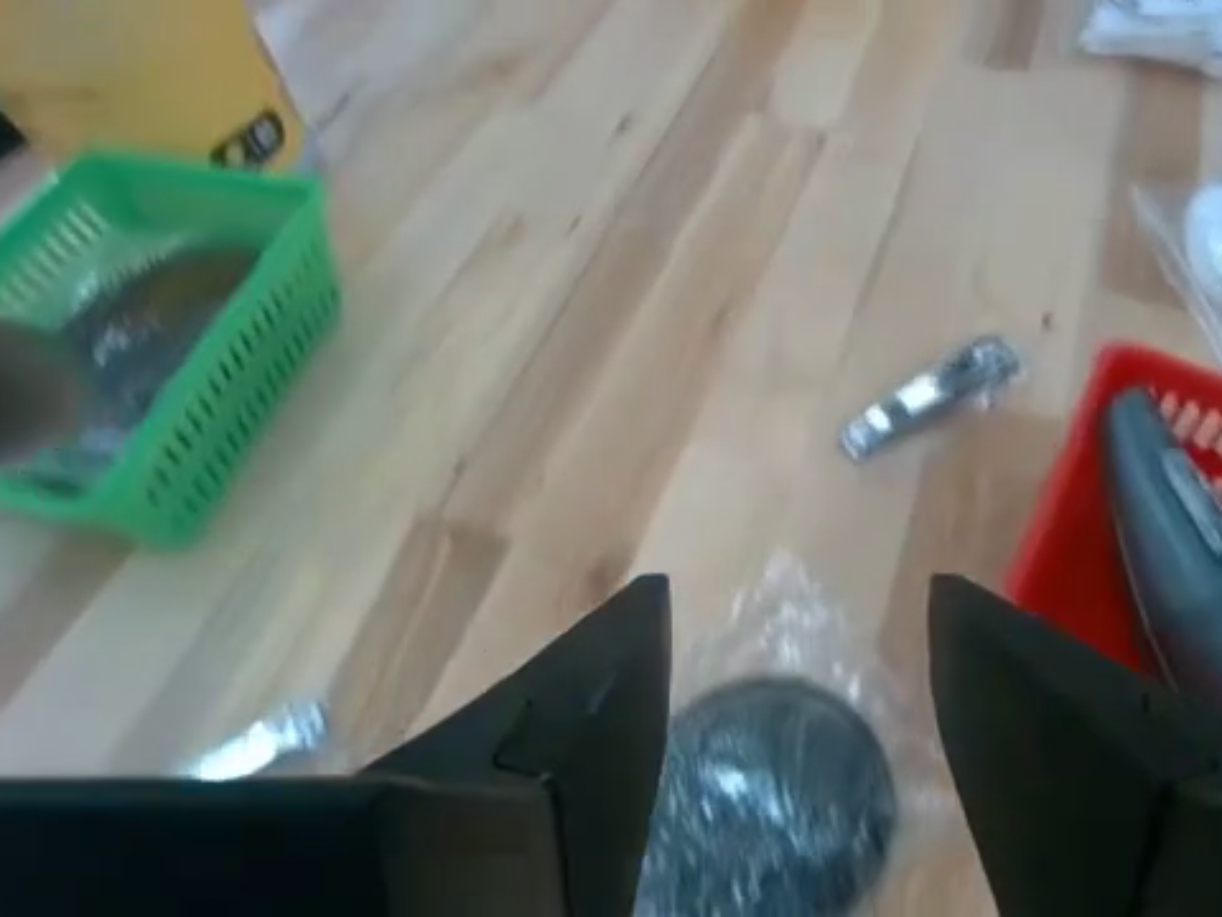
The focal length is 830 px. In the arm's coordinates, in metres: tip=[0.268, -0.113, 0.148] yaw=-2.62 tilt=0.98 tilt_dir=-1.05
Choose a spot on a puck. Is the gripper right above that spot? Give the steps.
Puck: at (770, 790)
Going straight down, the gripper lands at: (776, 848)
Gap right in the picture ≈ -0.001 m
Gap up in the picture ≈ 0.016 m
Picture right, in the arm's axes = (cos(yaw), sin(yaw)) = (cos(-2.62), sin(-2.62)) = (-0.867, -0.498)
Picture up, in the arm's axes = (-sin(yaw), cos(yaw)) = (0.498, -0.867)
Move = gap right × picture right + gap up × picture up = -0.001 × (-0.867, -0.498) + 0.016 × (0.498, -0.867) = (0.009, -0.013) m
Target = tip + move = (0.268, -0.113) + (0.009, -0.013) = (0.277, -0.126) m
Length of the move = √(0.009² + (-0.013)²) = 0.016 m
Lined up (within 0.02 m)? 0.016 < 0.02, so yes
